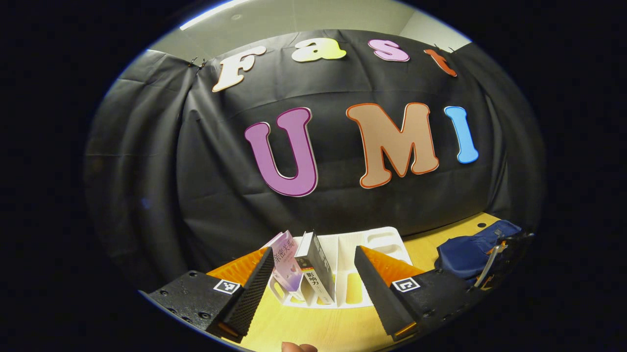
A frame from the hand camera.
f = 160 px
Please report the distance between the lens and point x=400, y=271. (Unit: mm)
approximately 79 millimeters
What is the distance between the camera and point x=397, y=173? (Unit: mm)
approximately 519 millimeters
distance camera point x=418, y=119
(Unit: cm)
approximately 46.9 centimeters
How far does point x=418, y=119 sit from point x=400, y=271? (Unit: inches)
approximately 24.5 inches
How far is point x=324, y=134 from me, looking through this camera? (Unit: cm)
approximately 54.0 centimeters
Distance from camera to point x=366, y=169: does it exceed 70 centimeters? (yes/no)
no
